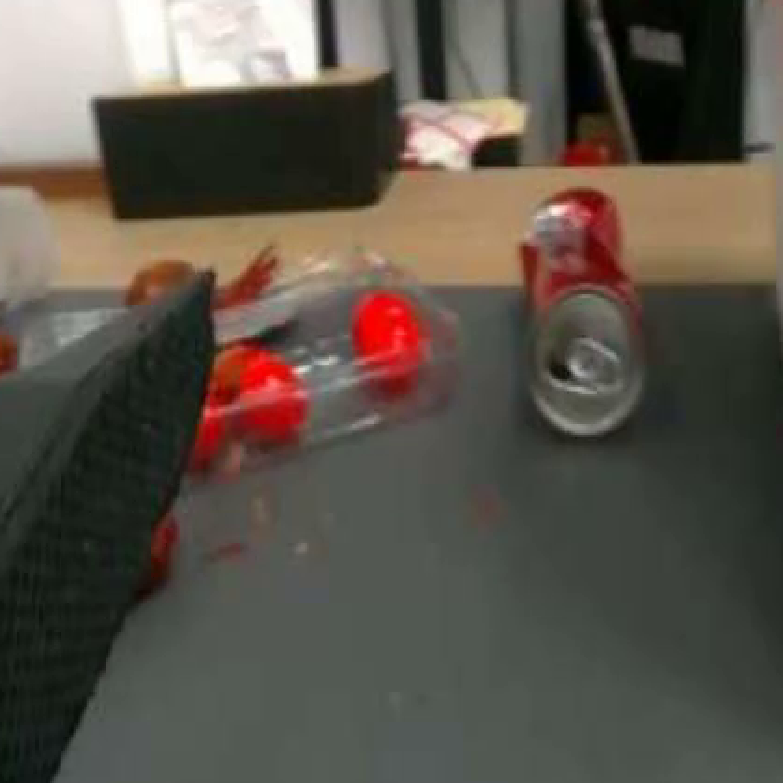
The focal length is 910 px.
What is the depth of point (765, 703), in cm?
27.4
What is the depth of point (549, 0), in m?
2.259
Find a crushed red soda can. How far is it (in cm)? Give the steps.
Location: (584, 350)
Edge pixels: (528, 316), (639, 308)
Size in pixels = √((639 - 528)² + (316 - 308)²) = 111 px
Actual size ≈ 4.9 cm
Depth = focal length · actual size / size in pixels = 910 · 4.9 / 111 = 40.2 cm
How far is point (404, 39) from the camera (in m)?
1.367
